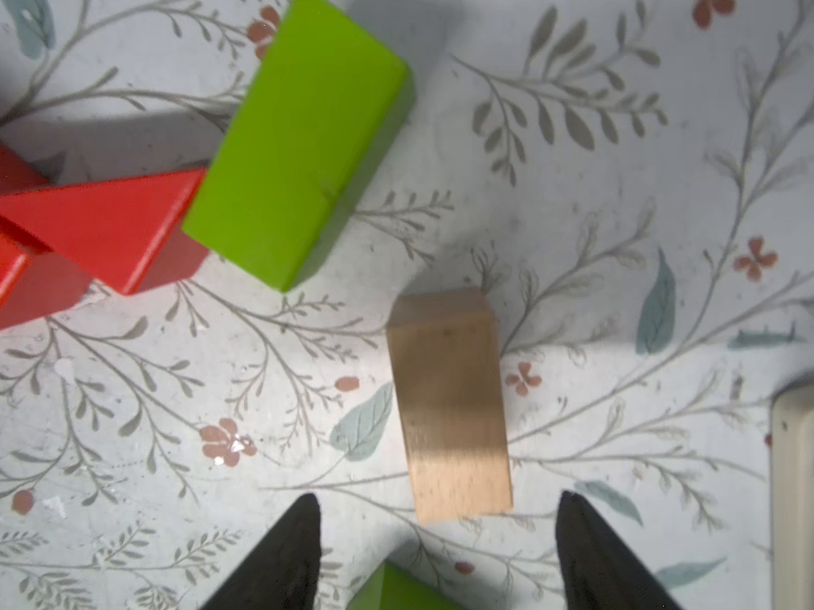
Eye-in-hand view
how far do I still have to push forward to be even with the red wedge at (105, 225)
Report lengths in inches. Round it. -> 1 inch
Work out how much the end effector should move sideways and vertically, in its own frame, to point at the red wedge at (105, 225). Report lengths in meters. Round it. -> 0.08 meters to the left, 0.06 meters up
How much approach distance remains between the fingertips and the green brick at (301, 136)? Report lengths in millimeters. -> 34 millimeters
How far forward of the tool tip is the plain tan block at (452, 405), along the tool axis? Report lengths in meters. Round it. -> 0.02 meters
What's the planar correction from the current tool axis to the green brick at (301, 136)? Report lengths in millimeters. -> 35 millimeters to the left, 80 millimeters up
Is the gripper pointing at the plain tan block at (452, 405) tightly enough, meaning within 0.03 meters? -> Yes
